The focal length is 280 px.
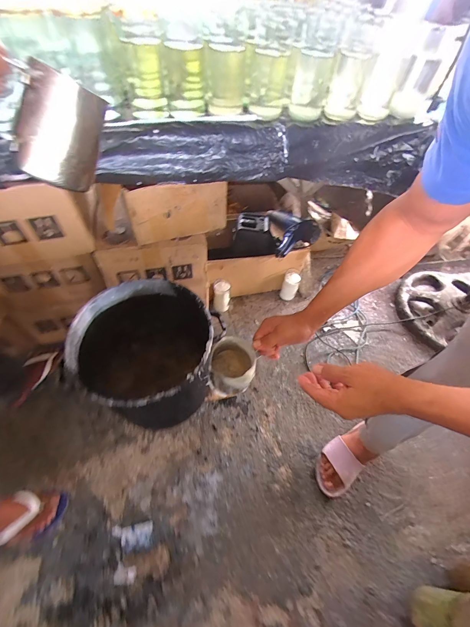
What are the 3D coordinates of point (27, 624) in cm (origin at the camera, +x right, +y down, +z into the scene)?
(-46.3, 69.4, 61.8)

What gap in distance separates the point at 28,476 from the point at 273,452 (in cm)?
68.9

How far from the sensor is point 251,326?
1.093 m

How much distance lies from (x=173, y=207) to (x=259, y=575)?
0.934 metres

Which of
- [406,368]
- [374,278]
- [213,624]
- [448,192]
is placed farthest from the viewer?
[406,368]

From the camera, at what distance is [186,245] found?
0.793 meters

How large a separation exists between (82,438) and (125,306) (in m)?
0.428

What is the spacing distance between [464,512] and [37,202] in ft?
4.364

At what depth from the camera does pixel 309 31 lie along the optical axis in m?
0.523

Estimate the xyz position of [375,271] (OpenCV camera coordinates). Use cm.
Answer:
(22.7, -6.8, 44.8)

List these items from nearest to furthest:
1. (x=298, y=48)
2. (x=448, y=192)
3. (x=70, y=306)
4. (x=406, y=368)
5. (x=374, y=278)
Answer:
(x=448, y=192), (x=374, y=278), (x=298, y=48), (x=70, y=306), (x=406, y=368)

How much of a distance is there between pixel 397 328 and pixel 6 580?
55.35 inches

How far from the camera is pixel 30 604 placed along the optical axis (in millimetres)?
635

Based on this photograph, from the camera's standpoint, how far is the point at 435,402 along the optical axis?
316 mm

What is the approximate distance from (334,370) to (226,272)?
699 millimetres

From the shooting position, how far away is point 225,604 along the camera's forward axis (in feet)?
2.123

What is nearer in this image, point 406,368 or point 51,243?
point 51,243

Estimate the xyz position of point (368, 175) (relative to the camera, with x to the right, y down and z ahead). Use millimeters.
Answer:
(313, -324, 649)

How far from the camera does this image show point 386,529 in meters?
0.738

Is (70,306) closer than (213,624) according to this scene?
No

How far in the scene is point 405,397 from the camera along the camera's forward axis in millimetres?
334

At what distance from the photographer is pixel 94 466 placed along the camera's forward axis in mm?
795

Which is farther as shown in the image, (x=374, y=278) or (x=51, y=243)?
(x=51, y=243)
